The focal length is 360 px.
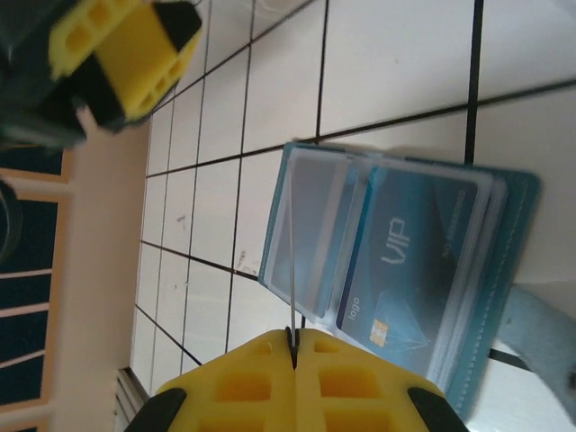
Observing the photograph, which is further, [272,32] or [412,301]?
[272,32]

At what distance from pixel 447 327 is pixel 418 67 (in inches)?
4.76

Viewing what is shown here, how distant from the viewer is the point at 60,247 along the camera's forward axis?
0.559 m

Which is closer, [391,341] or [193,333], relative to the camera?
[391,341]

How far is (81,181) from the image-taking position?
0.571 m

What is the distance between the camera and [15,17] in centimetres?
10.1

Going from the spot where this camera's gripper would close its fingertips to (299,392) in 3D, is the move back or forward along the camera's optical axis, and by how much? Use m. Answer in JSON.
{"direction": "back", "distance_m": 0.032}

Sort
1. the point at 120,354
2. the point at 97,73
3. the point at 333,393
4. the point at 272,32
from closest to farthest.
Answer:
1. the point at 333,393
2. the point at 97,73
3. the point at 272,32
4. the point at 120,354

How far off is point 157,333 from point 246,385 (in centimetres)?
44.1

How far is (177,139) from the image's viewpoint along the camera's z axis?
0.450 metres

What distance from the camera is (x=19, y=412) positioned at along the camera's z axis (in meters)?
0.537

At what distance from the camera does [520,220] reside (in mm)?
128

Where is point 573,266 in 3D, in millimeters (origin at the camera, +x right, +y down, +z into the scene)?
(96, 16, 118)

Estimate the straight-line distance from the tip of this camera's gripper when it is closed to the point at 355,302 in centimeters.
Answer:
9.1

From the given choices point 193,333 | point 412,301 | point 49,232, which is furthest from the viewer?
point 49,232

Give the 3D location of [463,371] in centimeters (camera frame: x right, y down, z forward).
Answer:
(6.8, 5.9, 13.7)

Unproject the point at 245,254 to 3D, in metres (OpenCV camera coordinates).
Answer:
(-0.035, 0.028, 0.293)

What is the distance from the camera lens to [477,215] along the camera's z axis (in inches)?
5.27

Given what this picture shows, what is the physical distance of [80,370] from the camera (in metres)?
0.582

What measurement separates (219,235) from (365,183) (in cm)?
18.9

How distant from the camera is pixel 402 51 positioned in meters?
0.180

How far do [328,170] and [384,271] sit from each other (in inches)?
2.74

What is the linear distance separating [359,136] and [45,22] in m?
0.148

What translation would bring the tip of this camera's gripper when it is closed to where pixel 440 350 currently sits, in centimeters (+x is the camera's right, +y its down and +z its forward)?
(5.9, 1.8, 4.8)

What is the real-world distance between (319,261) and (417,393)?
5.60 inches

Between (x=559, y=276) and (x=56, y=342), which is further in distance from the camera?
(x=56, y=342)

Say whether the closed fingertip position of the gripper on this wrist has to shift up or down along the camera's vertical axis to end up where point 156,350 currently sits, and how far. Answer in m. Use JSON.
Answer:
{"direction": "down", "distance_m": 0.137}
